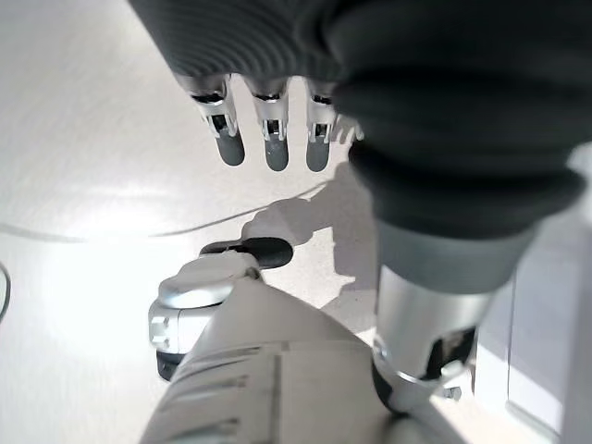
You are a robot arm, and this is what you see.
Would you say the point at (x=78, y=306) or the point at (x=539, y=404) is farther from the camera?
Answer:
point at (x=78, y=306)
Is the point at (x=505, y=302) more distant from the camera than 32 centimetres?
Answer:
yes
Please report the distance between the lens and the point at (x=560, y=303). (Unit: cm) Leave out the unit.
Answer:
48.0
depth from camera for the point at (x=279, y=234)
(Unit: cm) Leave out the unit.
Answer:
68.6
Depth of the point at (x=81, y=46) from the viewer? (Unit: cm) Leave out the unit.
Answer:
57.7
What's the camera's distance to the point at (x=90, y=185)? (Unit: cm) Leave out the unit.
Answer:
58.3
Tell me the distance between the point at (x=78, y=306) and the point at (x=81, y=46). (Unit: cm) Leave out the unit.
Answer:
52.9
